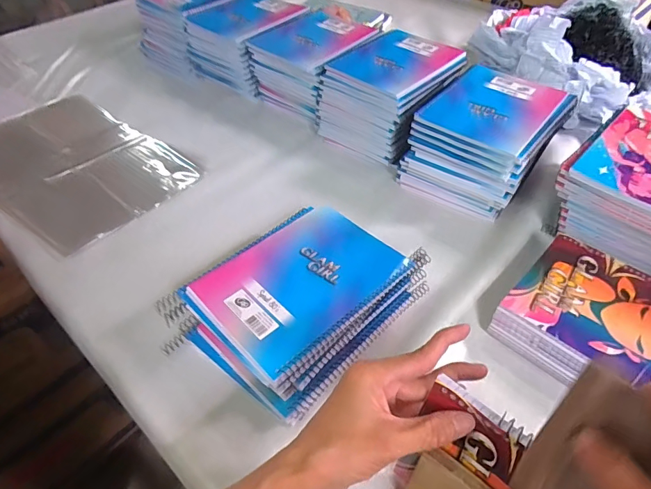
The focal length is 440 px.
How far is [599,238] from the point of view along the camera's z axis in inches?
21.65

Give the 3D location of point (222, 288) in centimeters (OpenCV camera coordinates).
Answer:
(-10.8, 4.6, 45.9)

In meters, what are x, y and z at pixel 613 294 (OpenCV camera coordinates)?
(0.315, 0.055, 0.479)

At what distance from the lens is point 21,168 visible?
668 millimetres

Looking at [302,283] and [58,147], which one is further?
[58,147]

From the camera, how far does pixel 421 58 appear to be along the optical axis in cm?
73.9

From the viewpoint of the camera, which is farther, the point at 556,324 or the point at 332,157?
the point at 332,157

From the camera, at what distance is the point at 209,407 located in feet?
1.433

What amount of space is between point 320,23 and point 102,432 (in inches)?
40.21

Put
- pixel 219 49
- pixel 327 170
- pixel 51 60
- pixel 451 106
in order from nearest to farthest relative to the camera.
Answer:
pixel 451 106 → pixel 327 170 → pixel 219 49 → pixel 51 60

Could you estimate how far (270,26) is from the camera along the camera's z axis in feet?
2.716

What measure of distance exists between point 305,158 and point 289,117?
140mm

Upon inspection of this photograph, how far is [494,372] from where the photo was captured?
468mm

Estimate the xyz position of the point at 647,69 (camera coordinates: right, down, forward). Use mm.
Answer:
(609, -331, 828)

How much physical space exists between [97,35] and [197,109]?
0.492m

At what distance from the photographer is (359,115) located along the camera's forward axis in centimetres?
70.5

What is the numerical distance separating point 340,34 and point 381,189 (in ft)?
1.092

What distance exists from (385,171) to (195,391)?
0.441 m

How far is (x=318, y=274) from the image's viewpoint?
1.546 ft

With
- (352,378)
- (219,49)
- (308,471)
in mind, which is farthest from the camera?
(219,49)

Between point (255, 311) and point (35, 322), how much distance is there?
1.643ft

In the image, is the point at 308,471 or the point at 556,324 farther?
the point at 556,324

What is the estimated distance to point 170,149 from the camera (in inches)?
30.22
